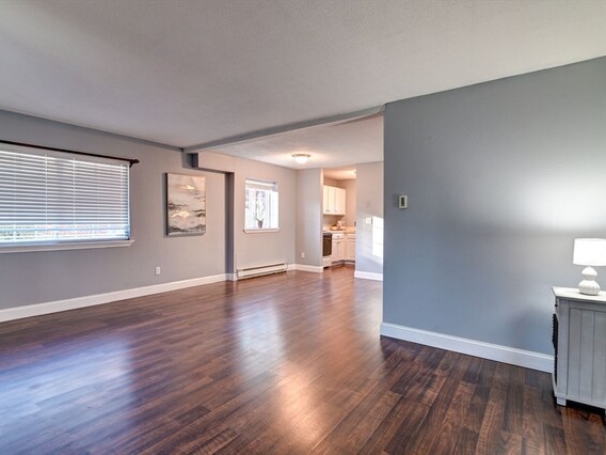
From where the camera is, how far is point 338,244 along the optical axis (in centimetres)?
905

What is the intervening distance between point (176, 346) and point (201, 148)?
361 cm

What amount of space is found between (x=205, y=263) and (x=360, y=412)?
4791mm

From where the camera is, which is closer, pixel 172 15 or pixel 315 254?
pixel 172 15

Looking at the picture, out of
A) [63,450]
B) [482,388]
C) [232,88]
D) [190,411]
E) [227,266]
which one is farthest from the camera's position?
[227,266]

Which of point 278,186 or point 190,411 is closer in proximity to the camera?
point 190,411

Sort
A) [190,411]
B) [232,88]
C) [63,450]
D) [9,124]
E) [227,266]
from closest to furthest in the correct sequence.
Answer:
[63,450] < [190,411] < [232,88] < [9,124] < [227,266]

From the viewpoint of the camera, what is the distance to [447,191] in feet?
10.7

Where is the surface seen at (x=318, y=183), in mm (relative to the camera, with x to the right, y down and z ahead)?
(365, -1076, 7867)

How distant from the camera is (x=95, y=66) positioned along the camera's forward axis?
2678 millimetres

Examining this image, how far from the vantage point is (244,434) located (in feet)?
6.22

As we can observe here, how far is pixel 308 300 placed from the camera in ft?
16.7

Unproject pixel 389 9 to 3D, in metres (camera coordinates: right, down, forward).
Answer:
(0.52, -1.32, 1.98)

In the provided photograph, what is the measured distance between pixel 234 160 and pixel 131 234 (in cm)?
250

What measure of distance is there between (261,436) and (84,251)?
405 cm

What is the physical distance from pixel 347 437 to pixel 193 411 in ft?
3.29

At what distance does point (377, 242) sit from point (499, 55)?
16.2 feet

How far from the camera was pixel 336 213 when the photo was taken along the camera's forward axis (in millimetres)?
9300

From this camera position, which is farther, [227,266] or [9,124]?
[227,266]

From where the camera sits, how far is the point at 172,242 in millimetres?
5720

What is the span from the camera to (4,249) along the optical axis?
3.79 metres

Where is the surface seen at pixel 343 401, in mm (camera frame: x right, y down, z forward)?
(278, 1218, 2280)

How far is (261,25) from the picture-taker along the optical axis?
2.12m
